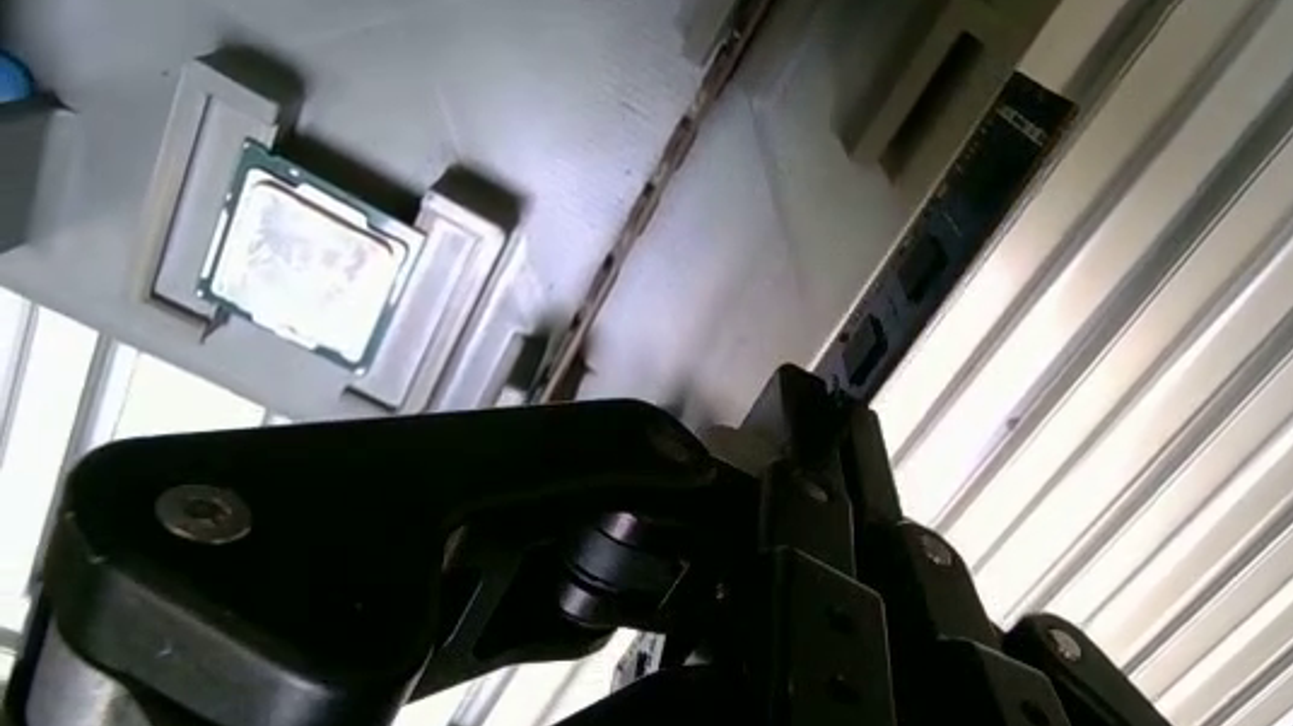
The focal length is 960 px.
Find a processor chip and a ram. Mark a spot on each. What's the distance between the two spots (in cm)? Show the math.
Processor chip: at (305, 252), depth ≈ 19.4 cm
Ram: at (946, 218), depth ≈ 13.9 cm
Offset in the image plane ≈ 12.1 cm
Depth offset = 19.4 - 13.9 = 5.5 cm
Total distance = √(offset in the image plane² + depth offset²) = √(12.1² + 5.5²) = 13.3 cm
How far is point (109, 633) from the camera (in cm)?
6.8
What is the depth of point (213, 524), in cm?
7.3
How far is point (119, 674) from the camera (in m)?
0.069
